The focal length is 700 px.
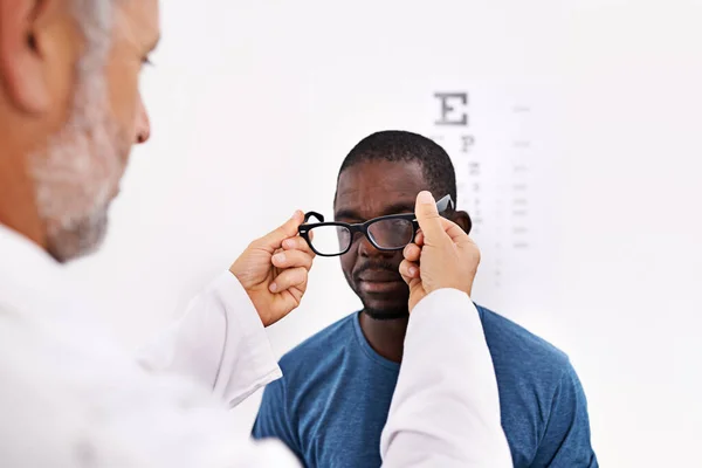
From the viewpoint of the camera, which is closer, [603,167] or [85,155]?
[85,155]

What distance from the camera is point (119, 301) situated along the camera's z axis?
1246 millimetres

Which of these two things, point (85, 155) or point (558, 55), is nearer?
point (85, 155)

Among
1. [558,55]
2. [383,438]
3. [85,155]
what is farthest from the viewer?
[558,55]

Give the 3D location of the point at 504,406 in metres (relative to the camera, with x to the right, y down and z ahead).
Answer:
(0.23, 0.26, 1.04)

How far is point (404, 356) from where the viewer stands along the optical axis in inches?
28.0

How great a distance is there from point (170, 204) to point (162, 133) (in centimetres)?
13

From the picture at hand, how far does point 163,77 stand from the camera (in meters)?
1.23

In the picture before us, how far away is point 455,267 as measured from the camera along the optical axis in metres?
0.78

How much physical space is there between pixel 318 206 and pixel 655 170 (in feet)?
1.87

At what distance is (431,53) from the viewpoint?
3.86 ft

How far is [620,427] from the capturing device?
1.17 m

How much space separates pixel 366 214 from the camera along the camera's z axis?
1.07m

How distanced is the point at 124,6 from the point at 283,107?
25.9 inches

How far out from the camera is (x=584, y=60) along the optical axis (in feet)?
3.82

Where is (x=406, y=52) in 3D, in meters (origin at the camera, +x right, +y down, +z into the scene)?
(0.09, -0.31, 1.18)

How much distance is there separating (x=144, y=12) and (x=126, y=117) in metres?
0.09

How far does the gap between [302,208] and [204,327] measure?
0.35 m

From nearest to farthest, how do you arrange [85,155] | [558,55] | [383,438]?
1. [85,155]
2. [383,438]
3. [558,55]

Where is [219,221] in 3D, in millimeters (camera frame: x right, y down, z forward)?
(-231, -22, 1224)

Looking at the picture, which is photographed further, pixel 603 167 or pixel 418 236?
pixel 603 167

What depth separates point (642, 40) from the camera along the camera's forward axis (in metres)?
1.16

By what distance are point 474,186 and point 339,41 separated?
337 millimetres
